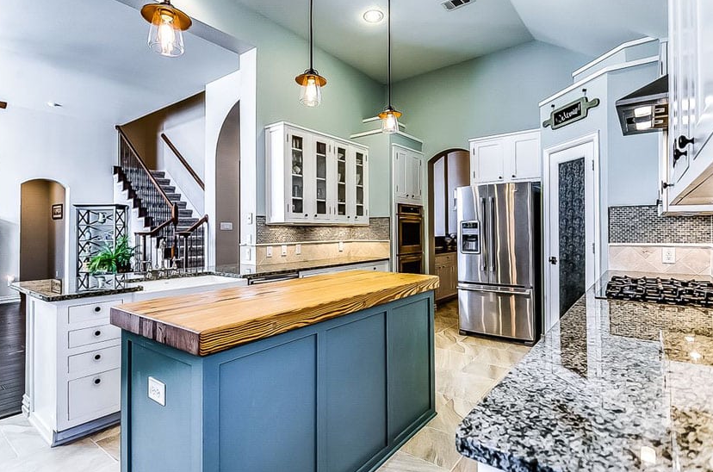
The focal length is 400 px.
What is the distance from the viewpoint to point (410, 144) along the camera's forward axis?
5996mm

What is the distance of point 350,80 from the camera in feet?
19.5

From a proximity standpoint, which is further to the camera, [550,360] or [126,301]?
[126,301]

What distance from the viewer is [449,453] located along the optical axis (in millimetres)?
2364

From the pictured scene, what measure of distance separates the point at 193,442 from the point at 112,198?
7.98 m

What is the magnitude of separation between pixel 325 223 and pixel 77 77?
426cm

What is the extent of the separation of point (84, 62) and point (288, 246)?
12.0 ft

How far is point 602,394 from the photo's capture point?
884 millimetres

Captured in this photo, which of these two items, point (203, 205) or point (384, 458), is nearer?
point (384, 458)

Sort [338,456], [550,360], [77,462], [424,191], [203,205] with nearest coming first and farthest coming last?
[550,360], [338,456], [77,462], [424,191], [203,205]

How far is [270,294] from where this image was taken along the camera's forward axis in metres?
2.04

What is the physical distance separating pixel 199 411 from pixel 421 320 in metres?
1.57

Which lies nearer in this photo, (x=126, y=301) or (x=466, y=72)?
(x=126, y=301)

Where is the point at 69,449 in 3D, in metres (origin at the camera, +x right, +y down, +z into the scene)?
(-1.73, 1.28, 2.40)

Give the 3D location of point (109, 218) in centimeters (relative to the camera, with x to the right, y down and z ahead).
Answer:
(-479, -34, 772)

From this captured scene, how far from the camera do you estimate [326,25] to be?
4.76 m

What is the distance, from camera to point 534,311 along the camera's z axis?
4381 millimetres

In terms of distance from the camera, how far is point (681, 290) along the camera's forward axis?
2.10 metres

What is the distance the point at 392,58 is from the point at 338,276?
13.3 feet

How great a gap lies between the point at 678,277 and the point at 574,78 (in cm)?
255

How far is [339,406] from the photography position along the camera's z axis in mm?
1922

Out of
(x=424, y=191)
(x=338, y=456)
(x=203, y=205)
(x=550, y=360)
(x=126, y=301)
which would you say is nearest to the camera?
(x=550, y=360)

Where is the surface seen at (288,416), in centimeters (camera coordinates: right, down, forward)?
(-28, 75, 166)
